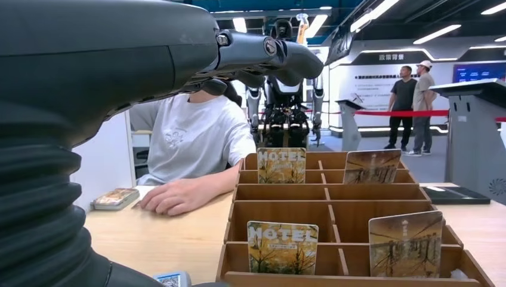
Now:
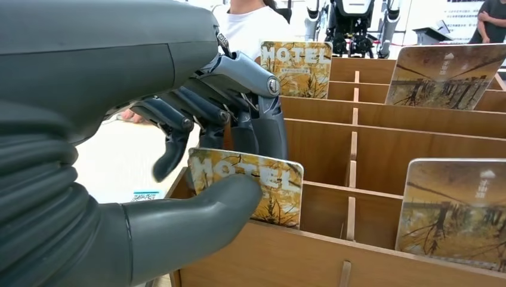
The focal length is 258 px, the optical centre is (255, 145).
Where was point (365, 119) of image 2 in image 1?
[333, 195]
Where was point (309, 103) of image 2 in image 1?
[294, 187]
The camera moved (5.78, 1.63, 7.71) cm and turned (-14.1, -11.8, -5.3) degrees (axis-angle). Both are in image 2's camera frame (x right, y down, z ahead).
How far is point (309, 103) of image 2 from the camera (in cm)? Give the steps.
Match in image 1: (294, 187)
Lens distortion: small
Without the rotation = (294, 187) rotated by (14.1, 11.8, 5.3) degrees = (349, 130)
Parallax in x = 349 - 309 = 40 px
Pixels from centre = 349 - 255 = 94 px
Depth = (focal length * move right - pixels from centre * move ahead) / parallax = (258 * 5.78 - 94 * 7.71) / 40 = (1491.24 - 724.74) / 40 = 766.5 / 40 = 19.2 cm
